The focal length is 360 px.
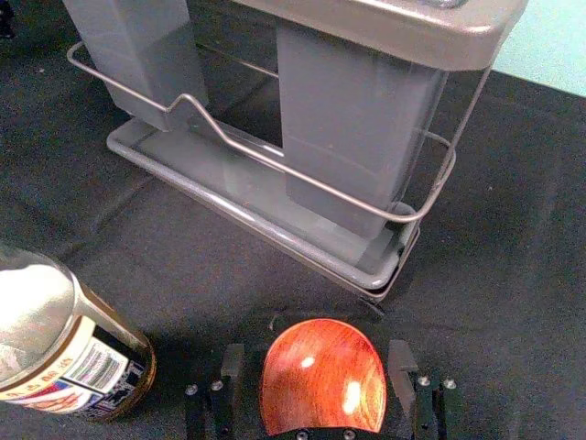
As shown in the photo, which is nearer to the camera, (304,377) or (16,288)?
(16,288)

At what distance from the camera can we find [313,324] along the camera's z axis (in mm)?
181

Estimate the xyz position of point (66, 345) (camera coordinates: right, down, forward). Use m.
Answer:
(-0.077, 0.042, 0.122)

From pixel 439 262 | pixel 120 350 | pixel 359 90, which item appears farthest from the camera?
pixel 439 262

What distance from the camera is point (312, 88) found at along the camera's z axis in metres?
0.14

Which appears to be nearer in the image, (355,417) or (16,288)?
(16,288)

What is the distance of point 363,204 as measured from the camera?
16.1cm

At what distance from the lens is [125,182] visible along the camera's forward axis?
272 millimetres

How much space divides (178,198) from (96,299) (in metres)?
0.13

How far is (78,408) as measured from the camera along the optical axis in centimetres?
14.8

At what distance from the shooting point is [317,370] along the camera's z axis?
17.4cm

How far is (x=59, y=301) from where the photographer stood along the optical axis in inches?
4.73

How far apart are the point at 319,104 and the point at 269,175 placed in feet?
0.38

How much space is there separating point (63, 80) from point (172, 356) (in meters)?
0.30

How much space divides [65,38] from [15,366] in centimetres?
41.1

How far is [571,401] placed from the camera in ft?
0.62

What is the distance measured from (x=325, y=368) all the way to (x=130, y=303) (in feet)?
0.41

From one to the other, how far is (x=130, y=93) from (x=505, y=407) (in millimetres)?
284

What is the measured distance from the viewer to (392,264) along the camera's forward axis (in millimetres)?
210

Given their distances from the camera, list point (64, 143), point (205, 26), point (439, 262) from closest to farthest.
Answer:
1. point (439, 262)
2. point (64, 143)
3. point (205, 26)

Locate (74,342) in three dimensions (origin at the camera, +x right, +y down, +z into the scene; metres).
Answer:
(-0.076, 0.042, 0.124)

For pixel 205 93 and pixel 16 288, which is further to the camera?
pixel 205 93

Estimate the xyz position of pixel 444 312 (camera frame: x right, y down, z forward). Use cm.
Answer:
(9.1, 5.5, 21.5)
